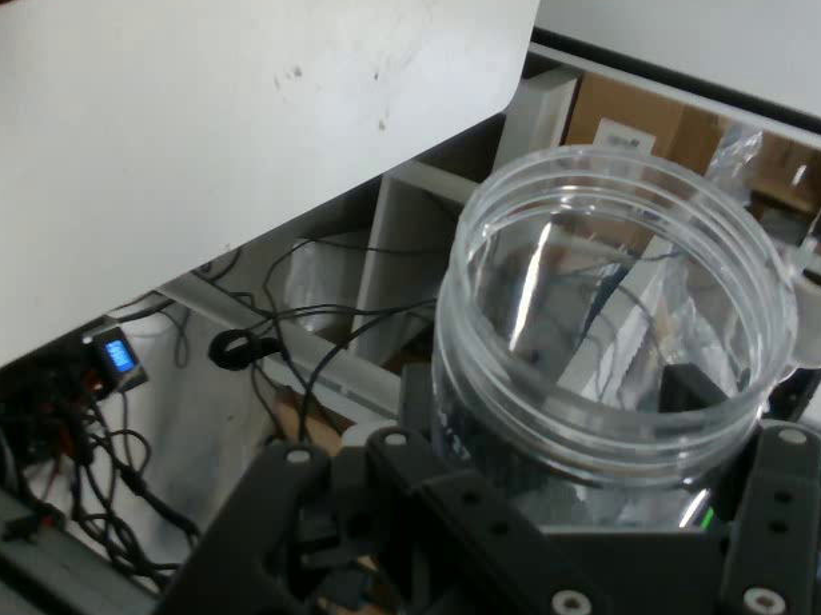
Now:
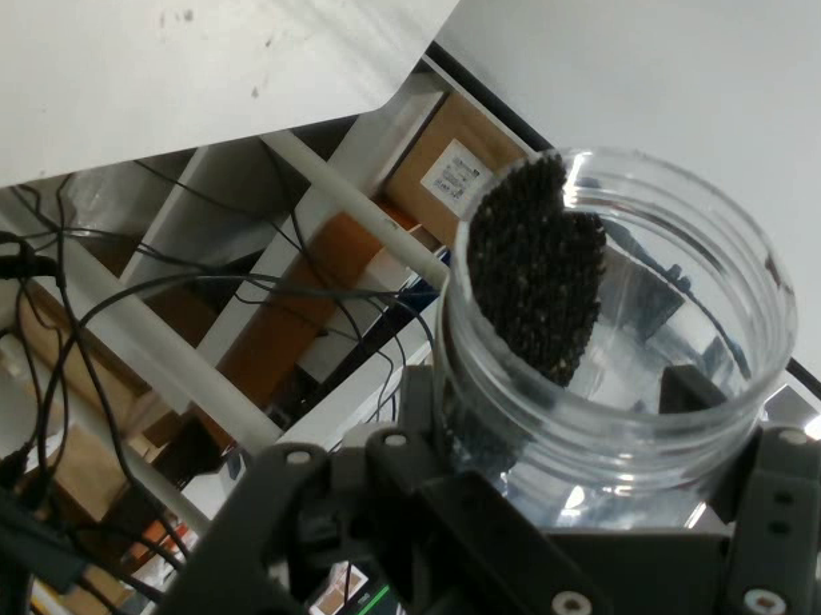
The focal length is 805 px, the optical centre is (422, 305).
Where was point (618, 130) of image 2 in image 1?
[764, 39]
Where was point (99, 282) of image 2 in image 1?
[317, 348]
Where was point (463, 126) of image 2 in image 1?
[608, 102]
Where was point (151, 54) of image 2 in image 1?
[278, 115]
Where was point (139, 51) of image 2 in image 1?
[267, 116]
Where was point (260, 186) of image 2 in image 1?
[440, 232]
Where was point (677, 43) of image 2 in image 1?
out of view
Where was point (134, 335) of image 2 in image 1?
[360, 385]
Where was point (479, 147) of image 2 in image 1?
[631, 115]
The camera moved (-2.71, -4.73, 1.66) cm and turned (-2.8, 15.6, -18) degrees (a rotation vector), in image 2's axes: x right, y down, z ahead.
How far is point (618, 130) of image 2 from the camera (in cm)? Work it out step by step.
Match in image 1: (764, 39)
Lens distortion: small
Corrected for the turn = (764, 39) rotated by (2.8, -15.6, 18) degrees = (598, 98)
Disparity in y = 98 − 130 = -32 px
Pixels from centre = 98 − 305 = -207 px
Depth = (focal length × move down − pixels from centre × move ahead) / disparity = (805 × (-4.73) − (-207) × 1.66) / (-32) = (-3807.65 − (-343.62)) / (-32) = -3464.03 / (-32) = 108.3 cm
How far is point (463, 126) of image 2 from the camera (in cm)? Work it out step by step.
Match in image 1: (608, 102)
Lens distortion: small
Corrected for the turn = (608, 102) rotated by (2.8, -15.6, 18) degrees = (448, 100)
Disparity in y = 100 − 126 = -26 px
Pixels from centre = 100 − 305 = -205 px
Depth = (focal length × move down − pixels from centre × move ahead) / disparity = (805 × (-4.73) − (-205) × 1.66) / (-26) = (-3807.65 − (-340.3)) / (-26) = -3467.35 / (-26) = 133.4 cm
